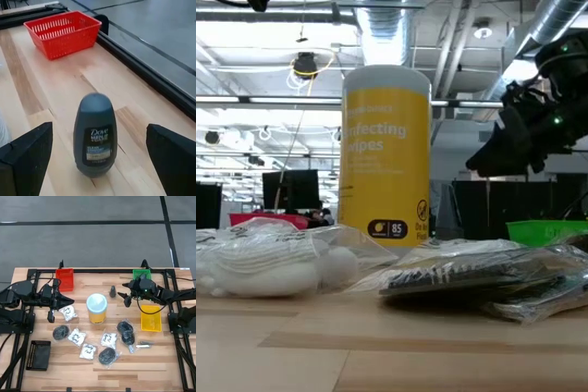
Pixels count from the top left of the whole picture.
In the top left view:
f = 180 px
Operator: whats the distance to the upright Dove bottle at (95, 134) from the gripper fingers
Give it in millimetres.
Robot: 49 millimeters
